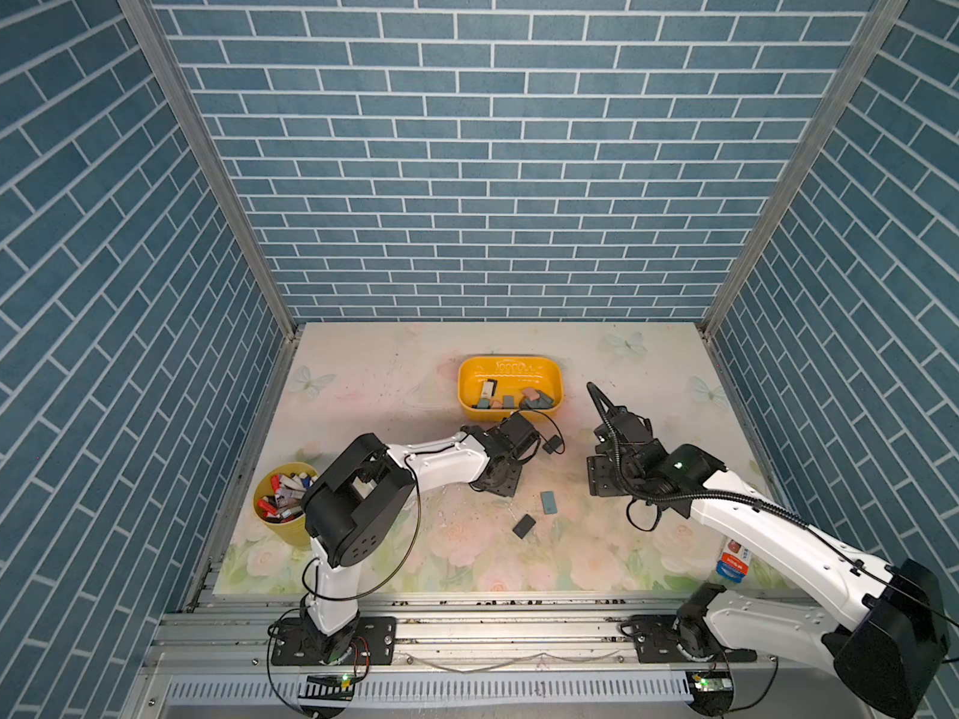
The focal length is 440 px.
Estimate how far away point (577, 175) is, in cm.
93.0
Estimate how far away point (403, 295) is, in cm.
119.0
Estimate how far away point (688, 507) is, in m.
0.547
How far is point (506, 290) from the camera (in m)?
1.173
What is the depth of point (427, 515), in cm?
89.9
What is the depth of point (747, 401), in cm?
111.6
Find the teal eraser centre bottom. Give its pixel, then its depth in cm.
(549, 507), 90.1 cm
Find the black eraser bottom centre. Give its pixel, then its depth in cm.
(526, 523), 88.3 cm
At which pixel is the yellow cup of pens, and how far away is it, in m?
(280, 504), 0.781 m
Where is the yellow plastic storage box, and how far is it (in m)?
(514, 374), 1.124 m
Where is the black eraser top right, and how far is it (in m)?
(555, 441), 0.993 m
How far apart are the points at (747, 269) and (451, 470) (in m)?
0.947
